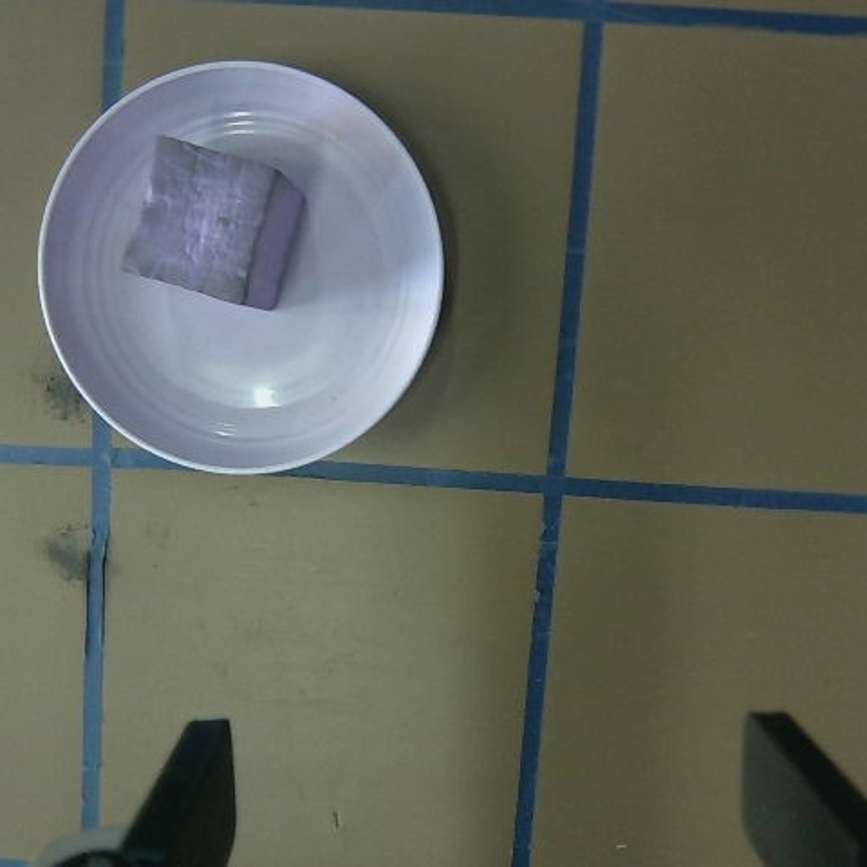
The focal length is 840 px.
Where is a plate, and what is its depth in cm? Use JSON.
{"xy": [221, 387], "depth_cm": 43.5}
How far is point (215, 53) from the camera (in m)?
0.42
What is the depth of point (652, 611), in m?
0.44
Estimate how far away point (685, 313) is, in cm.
42.7
